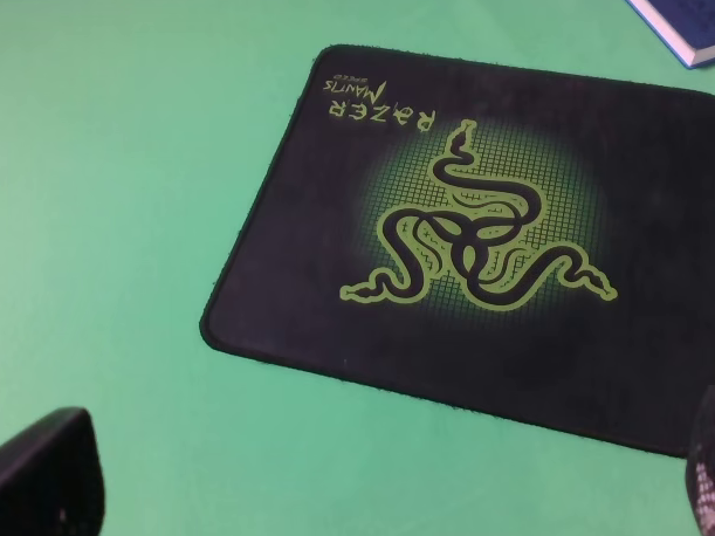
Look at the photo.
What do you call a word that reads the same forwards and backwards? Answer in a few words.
A palindrome

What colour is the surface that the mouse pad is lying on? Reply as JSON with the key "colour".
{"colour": "green"}

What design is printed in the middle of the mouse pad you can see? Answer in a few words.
Three intertwined snakes

Give me the depth of the spot at pixel (315,355). In centimeters, please.
38.6

How far away from the viewer does the notebook @ (692,15) sit? In centimeters, please.
49.6

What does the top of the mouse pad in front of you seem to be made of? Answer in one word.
Fabric

Depth of the spot at pixel (540,172) from the viewer? In centimeters, please.
44.0

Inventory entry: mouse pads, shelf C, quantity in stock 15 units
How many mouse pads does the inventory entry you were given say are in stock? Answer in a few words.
15 units

